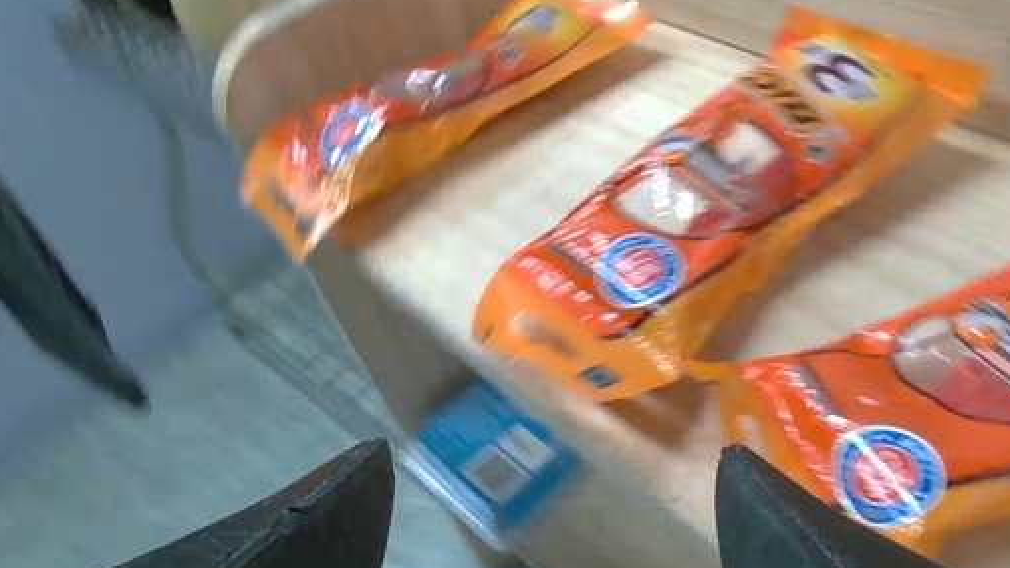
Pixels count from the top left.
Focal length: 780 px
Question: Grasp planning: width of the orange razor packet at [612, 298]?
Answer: Just about 5.4 cm.

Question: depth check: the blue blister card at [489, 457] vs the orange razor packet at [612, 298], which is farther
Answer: The blue blister card, by depth.

